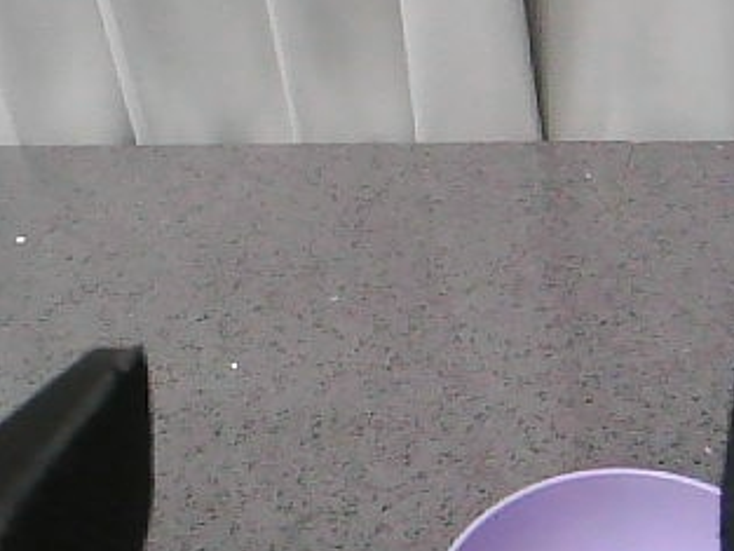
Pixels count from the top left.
Query: Can you tell how far pixel <317, 207> is from the camera?
Result: 30.8 in
Query: Is it more than 10 in from the camera to pixel <514, 413>?
Result: Yes
Query: Please tell me the depth of pixel <425, 364> as seen from the camera.
Result: 24.2 in
Query: Find the distance between pixel <568, 109> and the camera.
Result: 31.5 in
Query: Camera distance of pixel <657, 366>?
Result: 22.9 in
Query: How far into the scene is pixel <514, 186>, counting from the camera?
Result: 29.9 in
